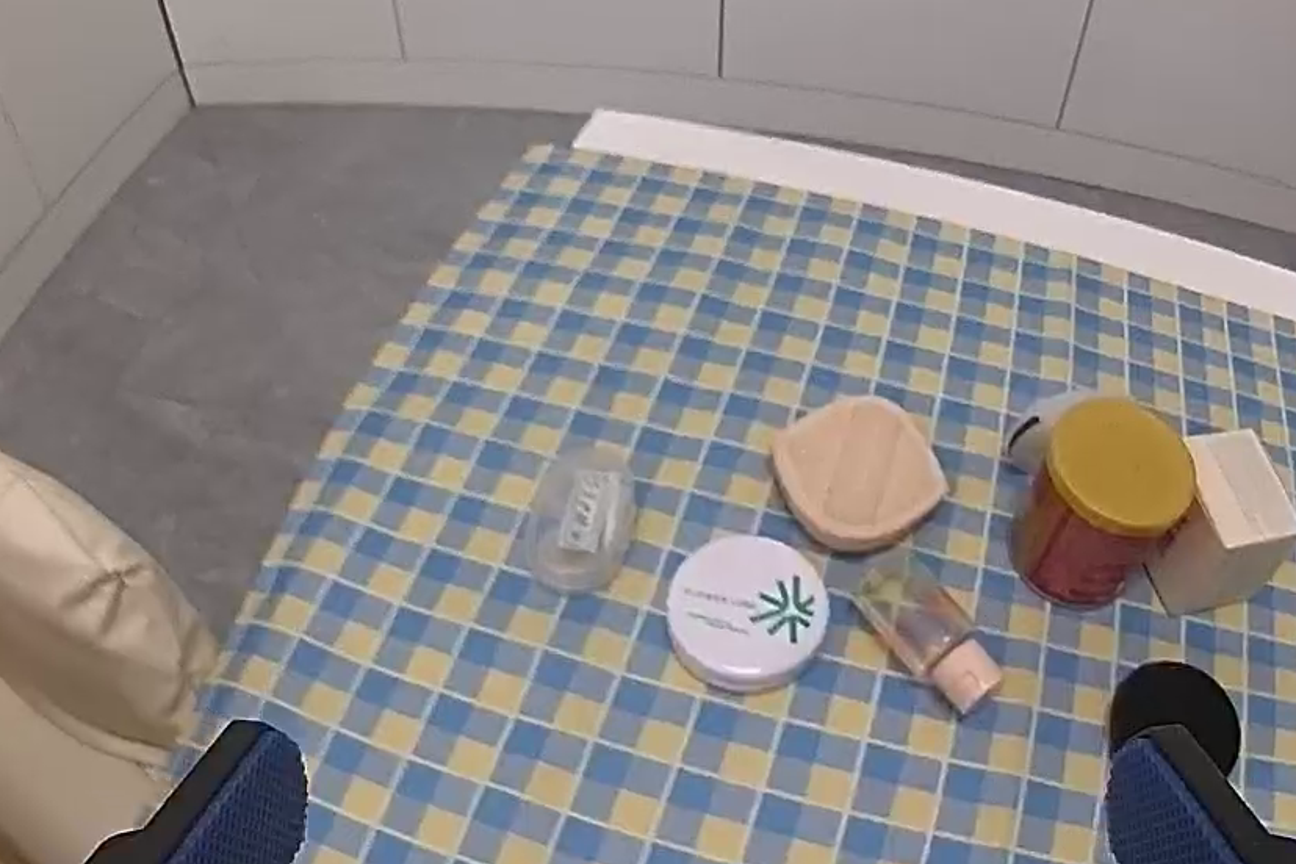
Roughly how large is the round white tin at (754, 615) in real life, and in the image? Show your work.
Actual size: about 5.6 cm
Endpoints: (665, 601), (826, 627)
Size in the image = sqrt((826 - 665)^2 + (627 - 601)^2) = 163 px
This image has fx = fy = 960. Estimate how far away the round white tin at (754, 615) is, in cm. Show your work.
Distance from the camera = focal length * actual size / size in the image = 960 * 5.6 / 163 = 33.0 cm
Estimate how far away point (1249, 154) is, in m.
1.150
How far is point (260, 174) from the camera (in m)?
1.248
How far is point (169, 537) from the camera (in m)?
0.890
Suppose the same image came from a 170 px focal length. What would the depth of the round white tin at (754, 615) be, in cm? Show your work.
Distance from the camera = focal length * actual size / size in the image = 170 * 5.6 / 163 = 5.8 cm
